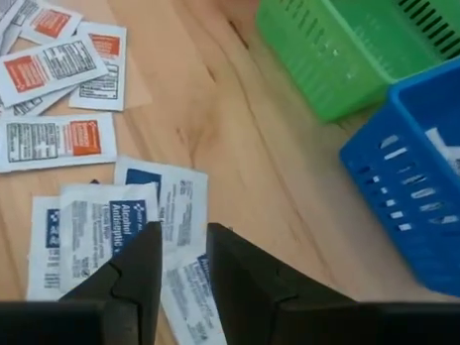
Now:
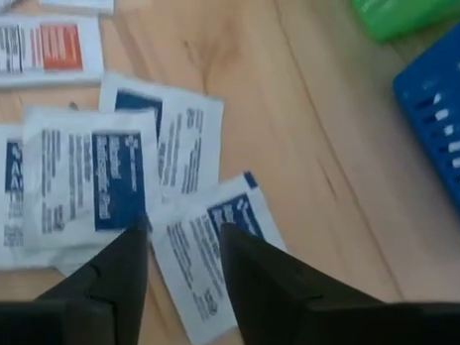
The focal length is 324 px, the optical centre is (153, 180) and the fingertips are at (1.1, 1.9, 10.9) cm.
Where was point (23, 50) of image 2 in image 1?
[58, 141]
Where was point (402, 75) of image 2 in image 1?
[346, 148]
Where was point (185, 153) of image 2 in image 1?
[179, 214]
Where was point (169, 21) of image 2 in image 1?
[164, 114]
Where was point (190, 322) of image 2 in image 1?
out of view
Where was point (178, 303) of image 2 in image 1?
[176, 332]
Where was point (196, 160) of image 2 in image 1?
[188, 219]
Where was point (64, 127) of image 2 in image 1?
[89, 198]
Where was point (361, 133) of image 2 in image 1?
[317, 193]
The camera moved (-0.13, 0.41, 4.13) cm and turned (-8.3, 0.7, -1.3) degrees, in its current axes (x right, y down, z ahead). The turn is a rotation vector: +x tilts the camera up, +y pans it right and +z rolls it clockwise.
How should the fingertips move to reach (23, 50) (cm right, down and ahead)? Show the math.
Match in image 1: (58, 141)
Lens distortion: small
With the camera's turn undone = (58, 141) rotated by (8.3, -0.7, 1.3) degrees = (52, 90)
Parallax in y = 90 - 50 = 40 px
Pixels from centre = 90 - 180 = -90 px
Depth = (focal length · move down - pixels from centre · move ahead) / parallax = (324 · 0.41 - (-90) · 4.13) / 40 = (132.84 - (-371.7)) / 40 = 504.54 / 40 = 12.6 cm
Right of the camera = (x - centre x) · depth / focal length = (23 - 153) · 12.6 / 324 = -5.1 cm
Down from the camera = (y - centre y) · depth / focal length = (50 - 180) · 12.6 / 324 = -5.1 cm
Offset = (right, down, depth) - fingertips = (-5.1, -5.1, 12.6) - (1.1, 1.9, 10.9) = (-6.2, -7.0, 1.7) cm
If I closed now, would that point be between the fingertips? no
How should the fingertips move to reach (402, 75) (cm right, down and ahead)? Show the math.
Match in image 1: (346, 148)
Lens distortion: small
With the camera's turn undone = (346, 148) rotated by (8.3, -0.7, 1.3) degrees = (346, 104)
Parallax in x = 346 - 402 = -56 px
Pixels from centre = 346 - 153 = 193 px
Depth = (focal length · move right - pixels from centre · move ahead) / parallax = (324 · (-0.13) - 193 · 4.13) / (-56) = (-42.12 - 797.09) / (-56) = -839.21 / (-56) = 15.0 cm
Right of the camera ≈ 11.7 cm
Down from the camera ≈ -4.9 cm
Offset = (right, down, depth) - fingertips = (11.7, -4.9, 15.0) - (1.1, 1.9, 10.9) = (10.6, -6.8, 4.1) cm
If I closed now, would that point be between the fingertips? no
